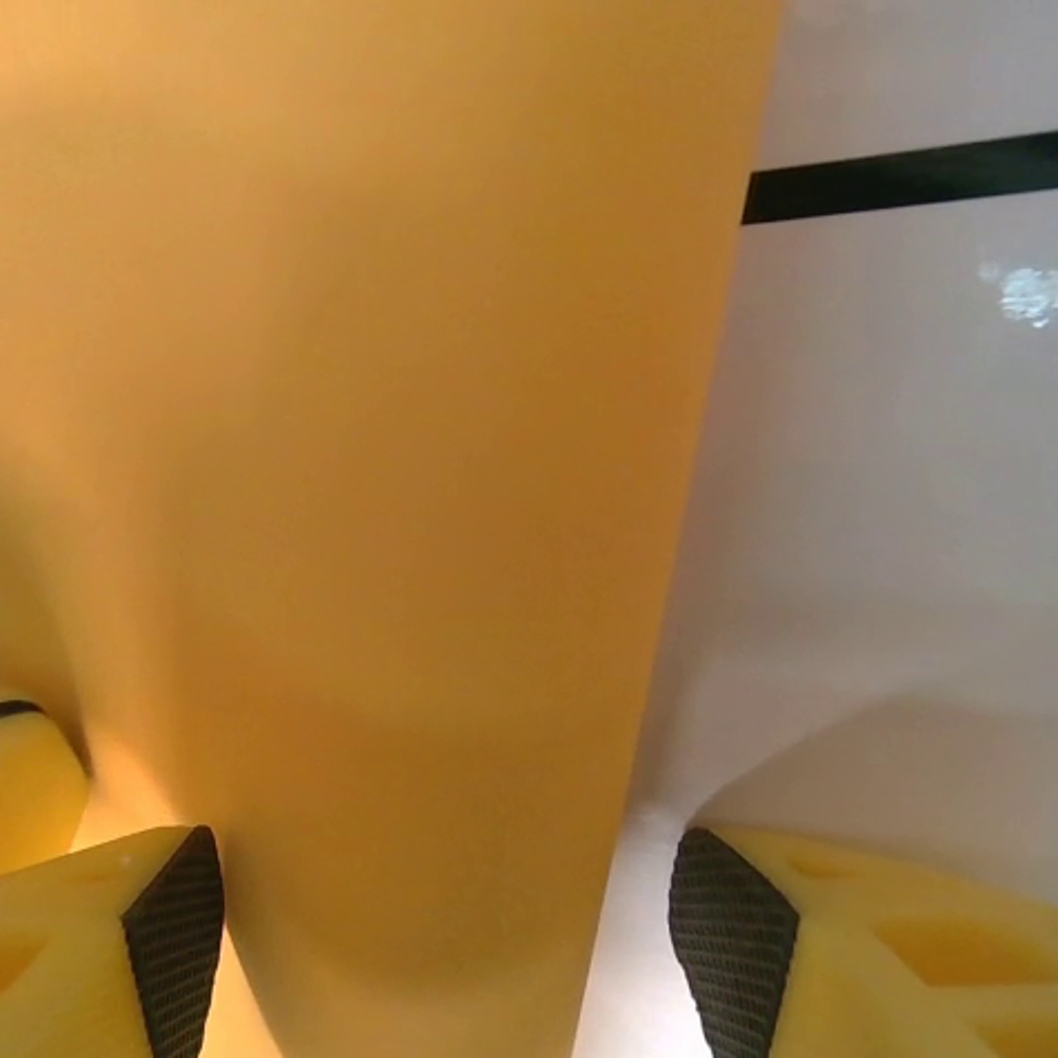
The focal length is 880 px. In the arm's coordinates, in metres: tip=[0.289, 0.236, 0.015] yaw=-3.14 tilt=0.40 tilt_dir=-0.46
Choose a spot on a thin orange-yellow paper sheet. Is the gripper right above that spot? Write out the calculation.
Thin orange-yellow paper sheet: at (336, 290)
Going straight down, the gripper lands at: (464, 852)
Error right in the image ≈ -0.011 m
Error up in the image ≈ 0.059 m
Image right, in the arm's axes = (cos(yaw), sin(yaw)) = (cos(-3.14), sin(-3.14)) = (-1.000, -0.002)
Image up, in the arm's axes = (-sin(yaw), cos(yaw)) = (0.002, -1.000)
Move = error right × image right + error up × image up = -0.011 × (-1.000, -0.002) + 0.059 × (0.002, -1.000) = (0.011, -0.059) m
Goal = tip + move = (0.289, 0.236) + (0.011, -0.059) = (0.300, 0.177) m
Distance to move = √(0.011² + (-0.059)²) = 0.060 m
Lined up (within 0.02 m)? 0.060 ≥ 0.02, so no
